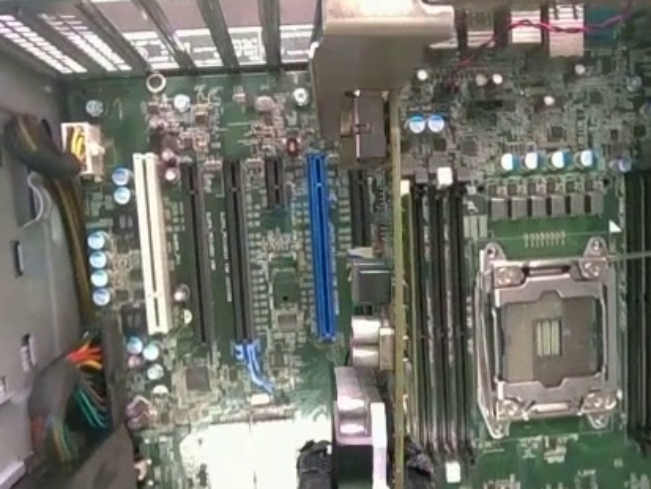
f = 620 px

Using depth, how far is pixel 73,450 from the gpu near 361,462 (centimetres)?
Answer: 16.5 cm
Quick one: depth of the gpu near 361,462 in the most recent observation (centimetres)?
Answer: 12.7 cm
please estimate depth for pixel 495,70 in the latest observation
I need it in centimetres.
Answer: 31.3 cm
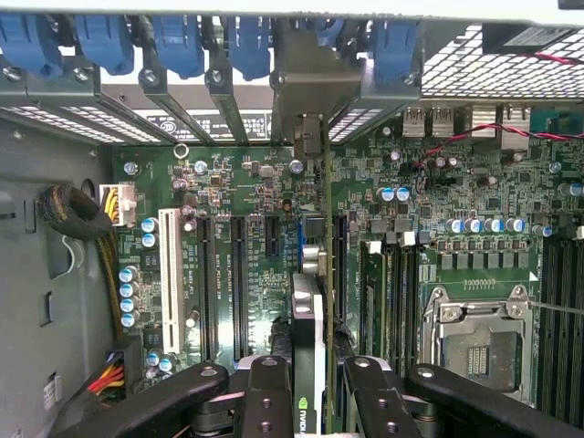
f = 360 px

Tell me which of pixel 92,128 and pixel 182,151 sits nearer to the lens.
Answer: pixel 92,128
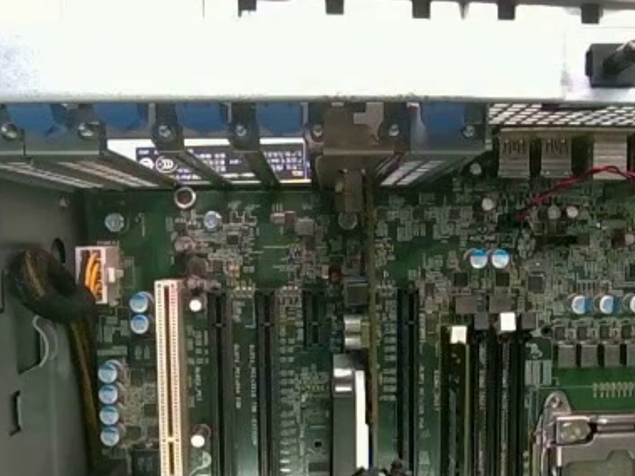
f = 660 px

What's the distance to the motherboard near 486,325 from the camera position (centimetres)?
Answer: 27.1 cm
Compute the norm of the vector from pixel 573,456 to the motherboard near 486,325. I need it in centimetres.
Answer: 7.6 cm
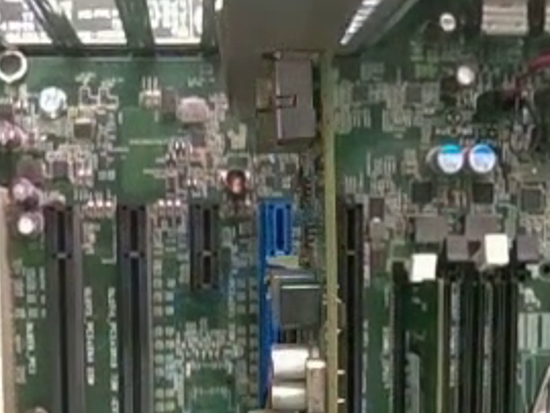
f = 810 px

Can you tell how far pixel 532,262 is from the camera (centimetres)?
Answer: 22.9 cm
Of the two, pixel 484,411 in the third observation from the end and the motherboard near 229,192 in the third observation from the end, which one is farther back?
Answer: the motherboard near 229,192 in the third observation from the end
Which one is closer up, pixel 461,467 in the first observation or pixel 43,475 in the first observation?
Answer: pixel 43,475 in the first observation
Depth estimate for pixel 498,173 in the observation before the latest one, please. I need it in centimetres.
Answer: 27.4 cm
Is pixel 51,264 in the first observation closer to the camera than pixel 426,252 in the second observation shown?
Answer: no
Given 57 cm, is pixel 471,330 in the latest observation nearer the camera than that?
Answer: yes
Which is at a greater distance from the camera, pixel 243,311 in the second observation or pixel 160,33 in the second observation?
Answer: pixel 243,311 in the second observation
